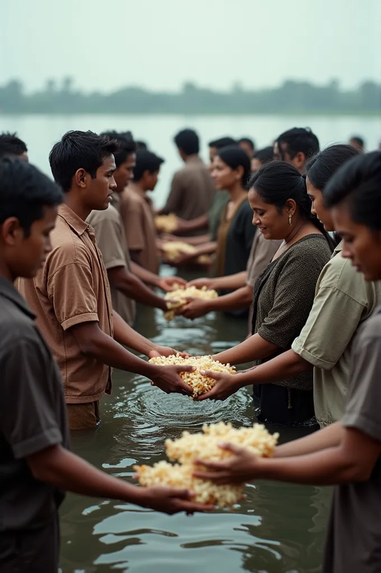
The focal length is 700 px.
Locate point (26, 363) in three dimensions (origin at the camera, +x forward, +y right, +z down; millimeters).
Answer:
(2451, -571, 269)

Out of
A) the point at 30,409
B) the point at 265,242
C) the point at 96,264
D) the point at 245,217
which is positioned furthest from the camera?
the point at 245,217

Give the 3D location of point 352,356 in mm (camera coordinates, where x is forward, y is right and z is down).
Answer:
(2541, 586, 254)

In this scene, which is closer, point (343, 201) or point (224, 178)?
point (343, 201)

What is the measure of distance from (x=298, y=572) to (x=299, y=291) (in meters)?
1.78

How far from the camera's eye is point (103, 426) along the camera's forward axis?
213 inches

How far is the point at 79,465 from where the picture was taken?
8.64 feet

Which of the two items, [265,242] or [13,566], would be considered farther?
[265,242]

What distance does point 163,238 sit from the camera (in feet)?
41.0

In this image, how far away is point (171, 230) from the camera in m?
13.0

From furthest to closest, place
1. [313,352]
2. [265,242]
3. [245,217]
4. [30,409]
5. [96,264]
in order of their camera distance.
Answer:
[245,217] > [265,242] > [96,264] > [313,352] > [30,409]

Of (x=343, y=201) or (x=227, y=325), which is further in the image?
(x=227, y=325)

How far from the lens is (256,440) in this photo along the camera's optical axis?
9.30ft

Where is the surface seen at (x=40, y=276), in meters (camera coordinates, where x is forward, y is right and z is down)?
(4.39, -0.94, -0.06)

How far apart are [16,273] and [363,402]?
4.47 ft

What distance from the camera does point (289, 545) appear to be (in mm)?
3930

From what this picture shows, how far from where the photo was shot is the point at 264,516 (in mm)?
4254

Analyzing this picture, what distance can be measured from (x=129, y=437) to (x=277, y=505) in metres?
1.39

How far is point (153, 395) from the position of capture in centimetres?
641

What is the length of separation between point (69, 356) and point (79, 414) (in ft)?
1.66

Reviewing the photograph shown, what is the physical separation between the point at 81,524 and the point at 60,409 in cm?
171

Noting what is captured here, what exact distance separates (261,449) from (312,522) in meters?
1.60

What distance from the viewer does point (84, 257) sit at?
4.43 m
